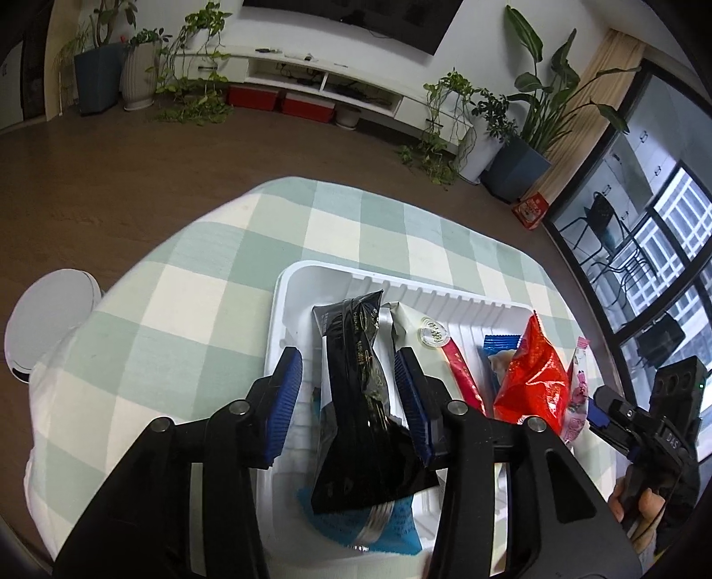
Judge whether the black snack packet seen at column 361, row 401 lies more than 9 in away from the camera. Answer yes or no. No
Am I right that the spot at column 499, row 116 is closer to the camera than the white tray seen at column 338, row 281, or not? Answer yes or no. No
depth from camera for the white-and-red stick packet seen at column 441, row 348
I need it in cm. 19.1 cm
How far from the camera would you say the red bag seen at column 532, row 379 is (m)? 0.162 m
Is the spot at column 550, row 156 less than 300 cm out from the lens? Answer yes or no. Yes
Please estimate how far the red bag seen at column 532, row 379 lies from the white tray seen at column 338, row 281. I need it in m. 0.171 m
